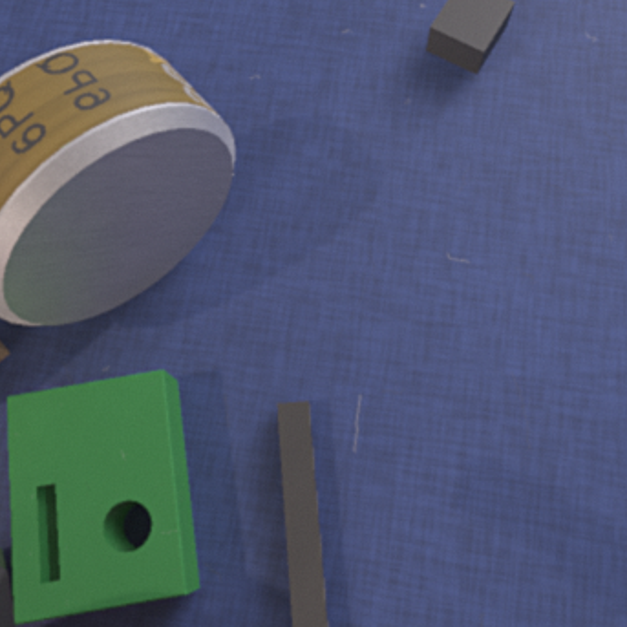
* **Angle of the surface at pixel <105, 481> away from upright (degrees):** 90
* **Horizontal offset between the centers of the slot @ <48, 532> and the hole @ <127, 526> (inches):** 0.9
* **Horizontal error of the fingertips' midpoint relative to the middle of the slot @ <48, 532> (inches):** 3.3
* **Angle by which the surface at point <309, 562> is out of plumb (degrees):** 90
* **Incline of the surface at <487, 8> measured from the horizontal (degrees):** 0
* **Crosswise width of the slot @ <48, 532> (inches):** 0.2
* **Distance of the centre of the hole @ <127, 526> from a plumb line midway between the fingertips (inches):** 2.4
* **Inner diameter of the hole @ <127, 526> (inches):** 0.6
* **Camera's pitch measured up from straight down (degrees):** 16
